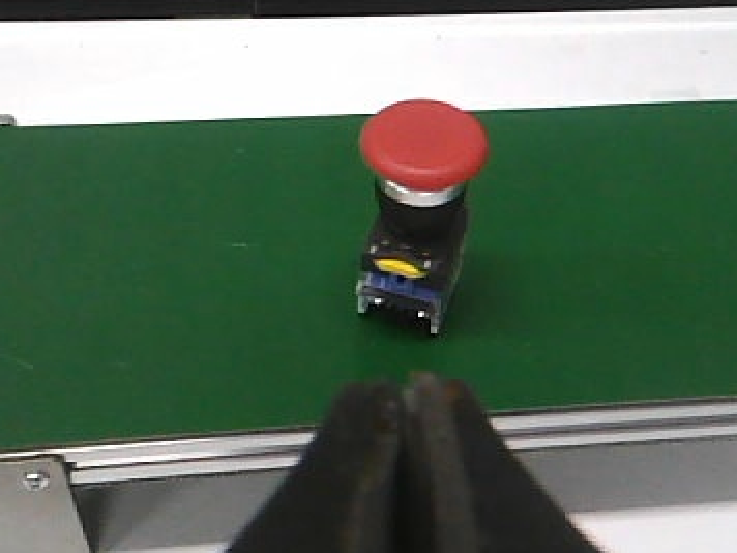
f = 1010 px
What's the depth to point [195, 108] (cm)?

52.4cm

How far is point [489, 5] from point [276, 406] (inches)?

13.6in

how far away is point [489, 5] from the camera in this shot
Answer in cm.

59.1cm

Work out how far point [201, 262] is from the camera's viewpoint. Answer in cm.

36.7cm

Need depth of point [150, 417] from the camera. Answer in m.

0.325m

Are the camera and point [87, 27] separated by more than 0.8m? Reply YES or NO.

NO

